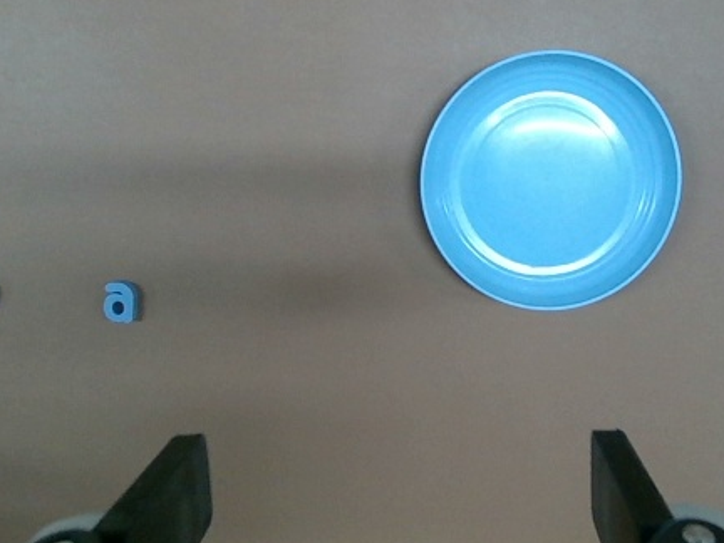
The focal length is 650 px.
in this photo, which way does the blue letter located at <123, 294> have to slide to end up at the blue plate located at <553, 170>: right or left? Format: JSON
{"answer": "right"}
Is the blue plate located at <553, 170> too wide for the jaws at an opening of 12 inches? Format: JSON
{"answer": false}
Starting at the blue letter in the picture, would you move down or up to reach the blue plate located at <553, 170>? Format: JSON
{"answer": "up"}
